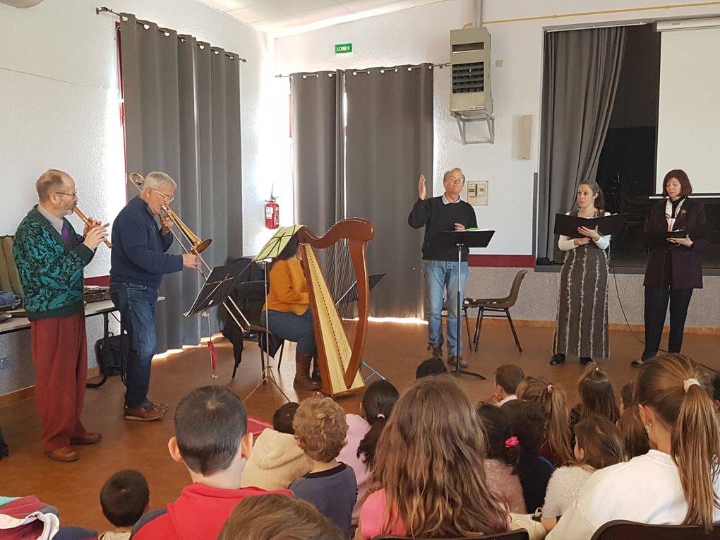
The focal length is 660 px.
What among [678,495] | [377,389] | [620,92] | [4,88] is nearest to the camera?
[678,495]

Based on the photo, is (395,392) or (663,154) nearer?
(395,392)

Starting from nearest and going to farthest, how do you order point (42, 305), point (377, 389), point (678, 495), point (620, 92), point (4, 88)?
1. point (678, 495)
2. point (377, 389)
3. point (42, 305)
4. point (4, 88)
5. point (620, 92)

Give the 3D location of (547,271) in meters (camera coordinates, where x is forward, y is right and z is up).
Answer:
(6.76, 1.93, -0.01)

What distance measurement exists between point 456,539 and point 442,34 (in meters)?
6.47

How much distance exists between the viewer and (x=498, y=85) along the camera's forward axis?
6.79m

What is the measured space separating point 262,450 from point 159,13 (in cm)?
450

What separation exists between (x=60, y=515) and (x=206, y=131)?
4.02 m

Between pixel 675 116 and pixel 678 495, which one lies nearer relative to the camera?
pixel 678 495

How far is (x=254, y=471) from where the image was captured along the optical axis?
2.27 meters

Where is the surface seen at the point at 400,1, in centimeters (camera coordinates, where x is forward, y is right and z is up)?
(687, 43, 281)

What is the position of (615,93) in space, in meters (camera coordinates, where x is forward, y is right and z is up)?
(6.67, 2.60, 1.80)

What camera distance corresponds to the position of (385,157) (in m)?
7.08

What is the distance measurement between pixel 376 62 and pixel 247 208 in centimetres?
214

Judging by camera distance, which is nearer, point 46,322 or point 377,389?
point 377,389

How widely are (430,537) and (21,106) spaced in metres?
4.22

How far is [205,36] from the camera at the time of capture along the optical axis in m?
6.16

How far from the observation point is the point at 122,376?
4.56m

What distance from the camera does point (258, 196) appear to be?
7.18m

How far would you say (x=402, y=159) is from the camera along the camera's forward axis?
7020mm

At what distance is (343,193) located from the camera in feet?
23.9

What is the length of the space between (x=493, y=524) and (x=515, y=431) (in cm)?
70

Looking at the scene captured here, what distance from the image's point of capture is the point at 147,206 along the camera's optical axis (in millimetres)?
3848
